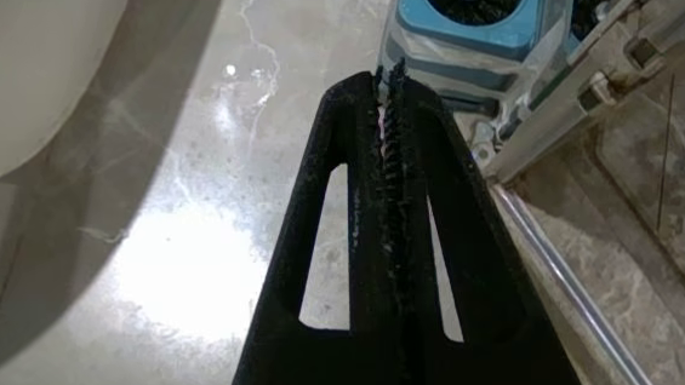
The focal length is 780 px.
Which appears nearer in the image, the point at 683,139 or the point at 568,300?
the point at 568,300

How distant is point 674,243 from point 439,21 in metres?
0.301

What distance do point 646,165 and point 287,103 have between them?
1.069 feet

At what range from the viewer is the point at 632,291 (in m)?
0.651

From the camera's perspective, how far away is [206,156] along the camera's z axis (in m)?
0.695

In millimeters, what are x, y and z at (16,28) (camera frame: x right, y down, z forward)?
(-246, -123, 566)

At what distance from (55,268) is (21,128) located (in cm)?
12.2

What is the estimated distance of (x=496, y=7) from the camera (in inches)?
22.57

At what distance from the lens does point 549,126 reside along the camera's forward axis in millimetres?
522

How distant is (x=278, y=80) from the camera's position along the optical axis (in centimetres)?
71.8

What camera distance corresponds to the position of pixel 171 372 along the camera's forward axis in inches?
25.65

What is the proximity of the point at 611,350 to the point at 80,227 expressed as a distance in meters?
0.452

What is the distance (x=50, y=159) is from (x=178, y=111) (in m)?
0.121

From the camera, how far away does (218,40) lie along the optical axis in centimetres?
71.8

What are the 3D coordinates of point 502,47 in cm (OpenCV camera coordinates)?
(11.3, -10.4, 56.1)

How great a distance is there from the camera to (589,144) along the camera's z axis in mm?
701

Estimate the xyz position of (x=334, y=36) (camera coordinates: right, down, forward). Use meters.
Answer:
(-0.010, -0.148, 0.736)

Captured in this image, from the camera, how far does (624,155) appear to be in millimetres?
711

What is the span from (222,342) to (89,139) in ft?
0.704
